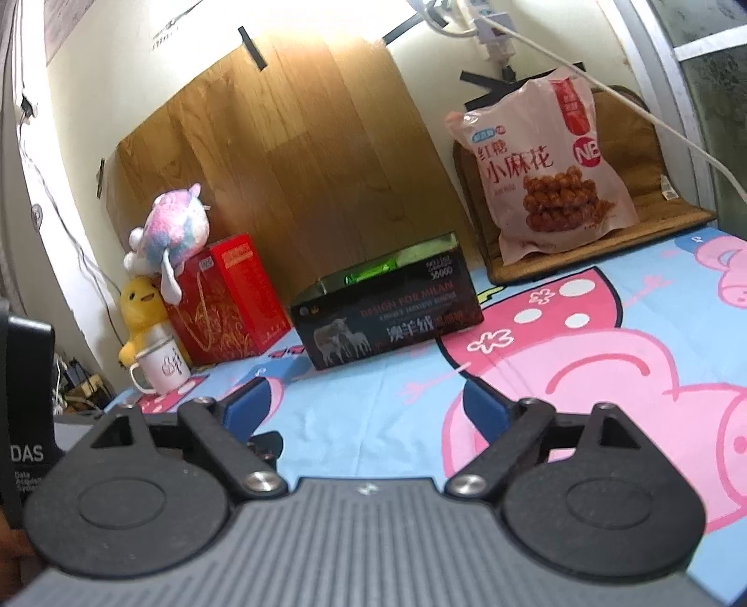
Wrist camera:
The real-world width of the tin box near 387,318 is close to 19.9 centimetres.
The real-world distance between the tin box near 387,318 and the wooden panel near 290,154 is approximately 36.2 centimetres.
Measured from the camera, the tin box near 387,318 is 36.7 centimetres away.
